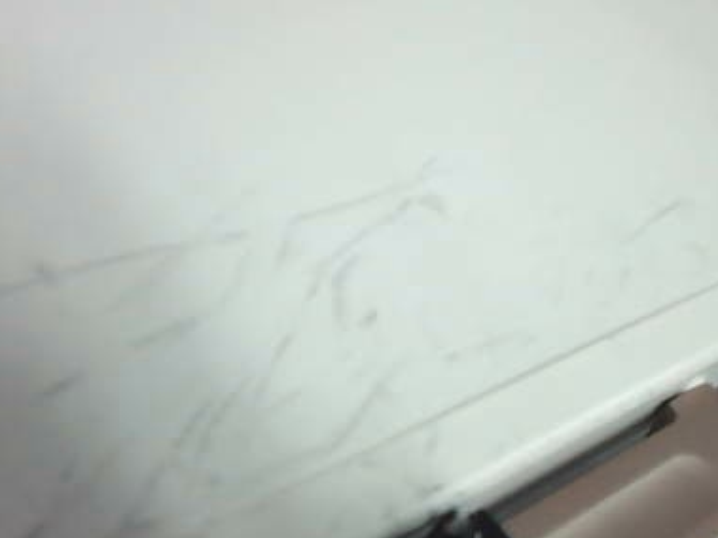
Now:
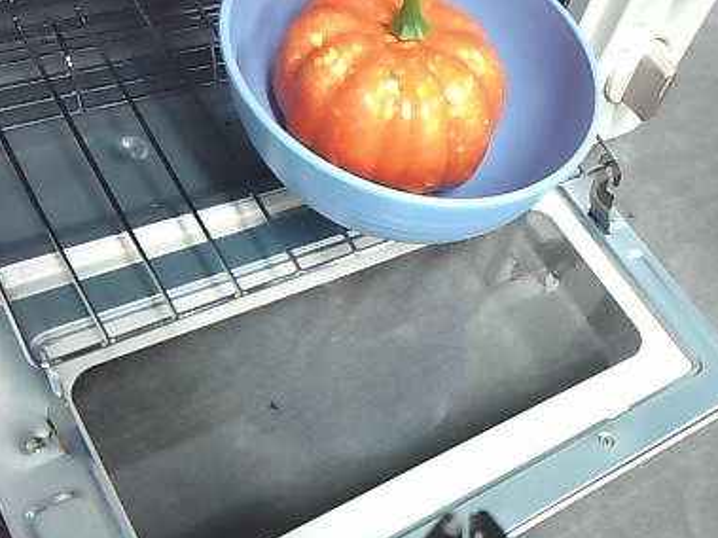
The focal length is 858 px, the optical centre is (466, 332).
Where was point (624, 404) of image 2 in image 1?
out of view
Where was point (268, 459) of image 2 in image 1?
out of view
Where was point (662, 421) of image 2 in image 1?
out of view
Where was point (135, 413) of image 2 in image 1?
out of view
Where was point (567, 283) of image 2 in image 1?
out of view
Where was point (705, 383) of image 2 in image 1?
out of view
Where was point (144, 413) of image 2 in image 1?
out of view
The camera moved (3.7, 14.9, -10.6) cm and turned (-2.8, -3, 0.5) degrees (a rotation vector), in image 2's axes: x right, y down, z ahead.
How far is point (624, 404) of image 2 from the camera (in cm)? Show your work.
Match in image 1: out of view, so can't triangulate
Depth ≈ 36.3 cm
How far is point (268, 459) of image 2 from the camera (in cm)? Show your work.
Match in image 1: out of view, so can't triangulate
Depth ≈ 35.3 cm
